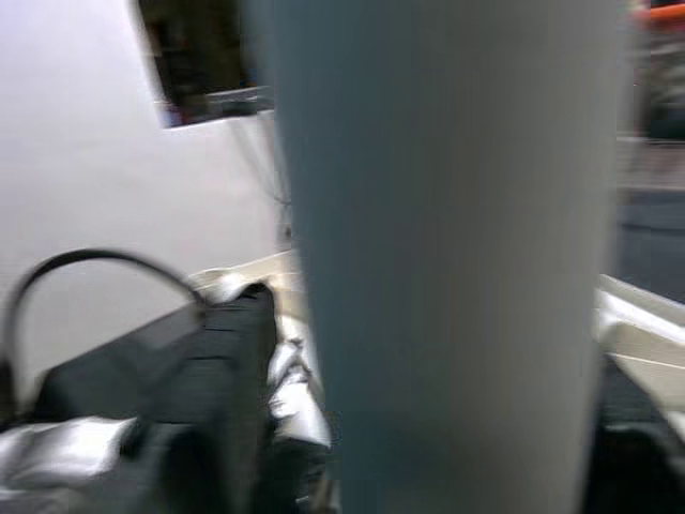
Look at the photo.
The z-distance from the camera to the leg at pixel (450, 269) is 4.4 cm.
The z-distance from the camera to pixel (563, 232) is 4.3 cm.
The z-distance from the camera to pixel (446, 186) is 4.1 cm.
